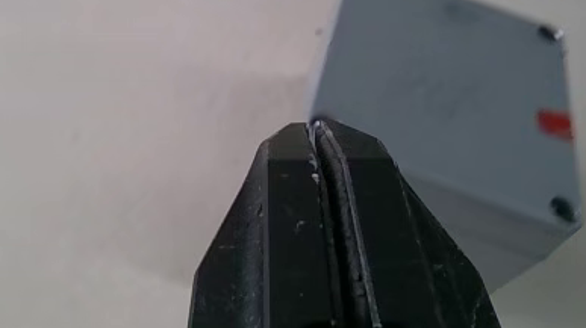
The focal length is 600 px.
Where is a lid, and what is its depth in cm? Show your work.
Location: (442, 88)
Edges: (329, 49), (571, 137)
Size in pixels = √((571 − 329)² + (137 − 49)²) = 258 px
Actual size ≈ 7.1 cm
Depth = focal length × actual size ÷ size in pixels = 600 × 7.1 ÷ 258 = 16.5 cm
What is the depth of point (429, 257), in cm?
6.5
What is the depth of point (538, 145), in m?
0.16
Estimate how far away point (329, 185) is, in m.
0.08
